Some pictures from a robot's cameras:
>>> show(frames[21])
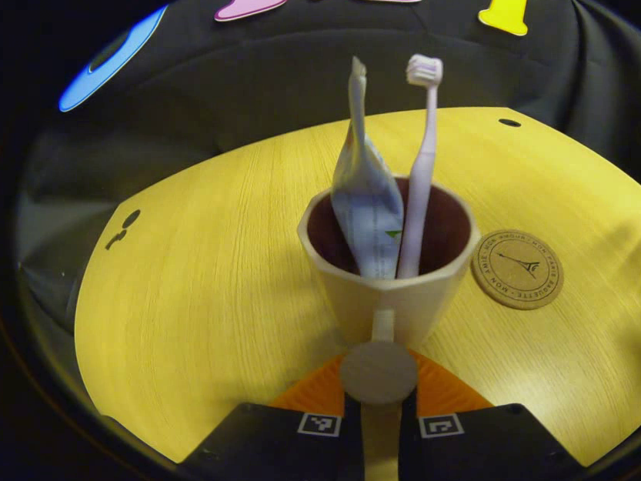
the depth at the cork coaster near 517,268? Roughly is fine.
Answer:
16 cm
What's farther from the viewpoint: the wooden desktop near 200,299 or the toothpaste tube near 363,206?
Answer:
The wooden desktop
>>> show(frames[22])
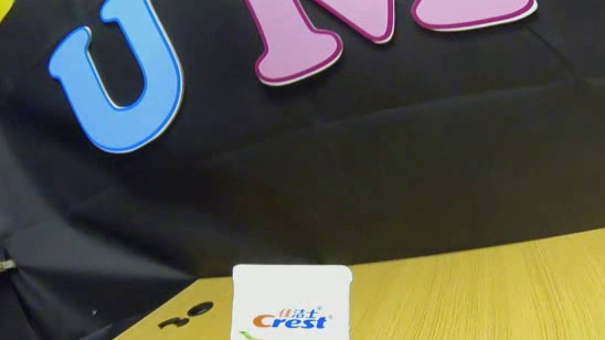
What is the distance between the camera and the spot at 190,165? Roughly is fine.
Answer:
58 cm
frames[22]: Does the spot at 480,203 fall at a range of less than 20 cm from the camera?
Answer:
No
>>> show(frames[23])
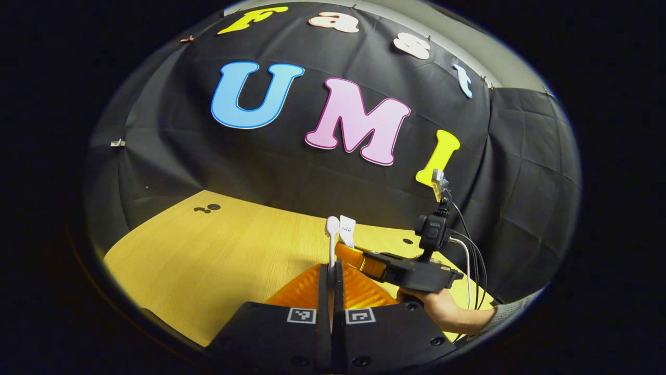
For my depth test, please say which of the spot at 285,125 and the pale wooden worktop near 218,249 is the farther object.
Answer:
The spot at 285,125
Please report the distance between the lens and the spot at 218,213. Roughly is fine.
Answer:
49 cm
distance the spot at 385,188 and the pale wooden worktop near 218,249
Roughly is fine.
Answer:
64 cm
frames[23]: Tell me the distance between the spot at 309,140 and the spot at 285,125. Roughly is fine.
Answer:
10 cm
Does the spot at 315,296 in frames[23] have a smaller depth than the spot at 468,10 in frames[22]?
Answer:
Yes
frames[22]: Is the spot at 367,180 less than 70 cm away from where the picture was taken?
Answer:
Yes
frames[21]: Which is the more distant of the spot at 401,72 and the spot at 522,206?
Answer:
The spot at 401,72
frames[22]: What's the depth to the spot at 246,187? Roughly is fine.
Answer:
56 cm
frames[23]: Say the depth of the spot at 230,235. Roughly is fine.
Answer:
41 cm
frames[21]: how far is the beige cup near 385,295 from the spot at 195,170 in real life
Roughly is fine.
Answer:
49 cm
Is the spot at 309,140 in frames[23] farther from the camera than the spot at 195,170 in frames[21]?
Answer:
Yes
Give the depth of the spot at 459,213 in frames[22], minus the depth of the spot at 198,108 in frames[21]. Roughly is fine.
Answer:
10 cm
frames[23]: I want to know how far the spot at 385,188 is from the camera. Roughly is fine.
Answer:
66 cm
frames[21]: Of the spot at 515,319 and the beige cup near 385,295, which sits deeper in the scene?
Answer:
The spot at 515,319
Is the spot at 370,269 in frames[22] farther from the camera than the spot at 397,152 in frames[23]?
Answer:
No
